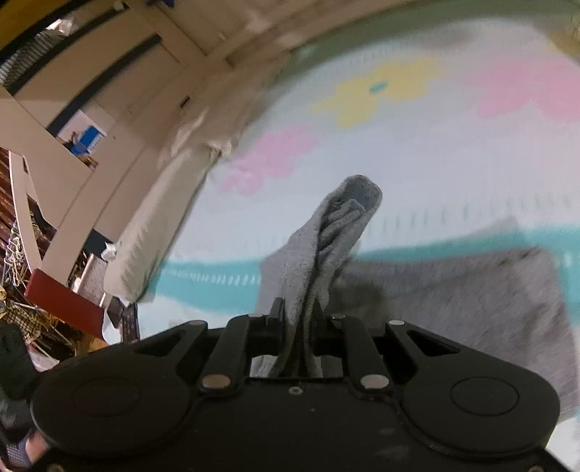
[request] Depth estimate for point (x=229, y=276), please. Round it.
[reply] approximately 52 cm
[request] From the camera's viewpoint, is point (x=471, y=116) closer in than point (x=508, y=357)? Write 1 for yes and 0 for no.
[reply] 0
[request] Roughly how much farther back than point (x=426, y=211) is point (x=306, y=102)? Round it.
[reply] approximately 38 cm
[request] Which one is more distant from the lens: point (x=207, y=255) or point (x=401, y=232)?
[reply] point (x=207, y=255)
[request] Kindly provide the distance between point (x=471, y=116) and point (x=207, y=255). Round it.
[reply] approximately 64 cm
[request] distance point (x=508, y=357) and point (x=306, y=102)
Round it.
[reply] approximately 79 cm
